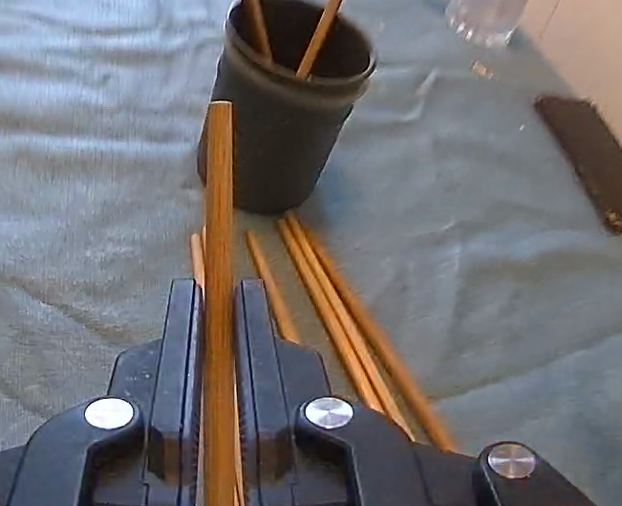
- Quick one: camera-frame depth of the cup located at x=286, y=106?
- ~27.6 cm
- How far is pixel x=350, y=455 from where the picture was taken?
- ~7.9 cm
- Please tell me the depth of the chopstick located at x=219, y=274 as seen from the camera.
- ~12.0 cm
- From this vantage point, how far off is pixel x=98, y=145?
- ~33.2 cm
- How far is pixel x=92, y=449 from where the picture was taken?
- ~7.4 cm
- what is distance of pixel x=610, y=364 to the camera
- ~34.5 cm
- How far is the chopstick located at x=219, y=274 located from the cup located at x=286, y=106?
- ~17.3 cm
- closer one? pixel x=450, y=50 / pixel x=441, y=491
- pixel x=441, y=491
